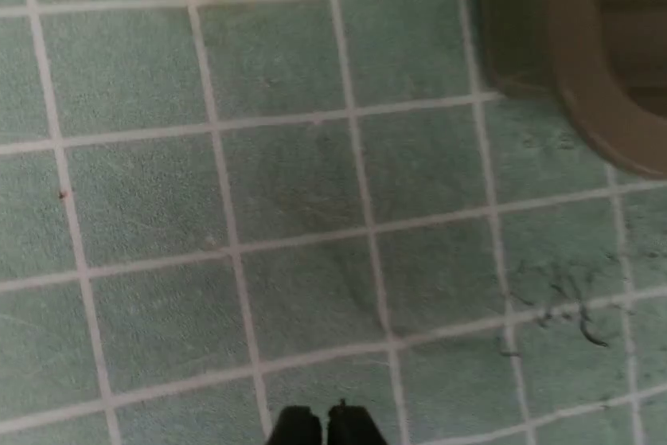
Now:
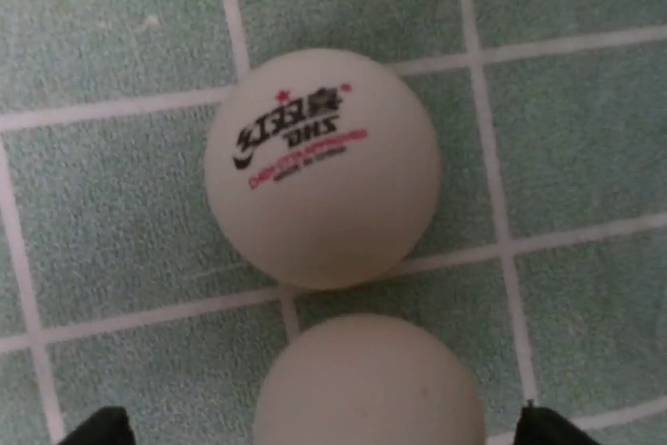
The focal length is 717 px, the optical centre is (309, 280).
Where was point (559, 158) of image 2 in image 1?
out of view
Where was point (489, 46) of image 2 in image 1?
out of view
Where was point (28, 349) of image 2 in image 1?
out of view
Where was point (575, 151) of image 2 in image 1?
out of view
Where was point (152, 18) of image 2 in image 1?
out of view
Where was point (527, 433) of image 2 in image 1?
on the gripper
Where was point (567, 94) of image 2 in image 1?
out of view
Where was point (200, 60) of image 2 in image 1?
out of view
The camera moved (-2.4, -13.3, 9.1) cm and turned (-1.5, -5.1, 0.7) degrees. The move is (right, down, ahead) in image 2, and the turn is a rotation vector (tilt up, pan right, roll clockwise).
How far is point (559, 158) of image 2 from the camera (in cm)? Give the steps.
Same point in image 1: out of view, so can't triangulate
Depth by eye ≈ 15.3 cm
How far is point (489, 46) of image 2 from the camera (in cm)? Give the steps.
Same point in image 1: out of view, so can't triangulate
Depth by eye ≈ 15.0 cm
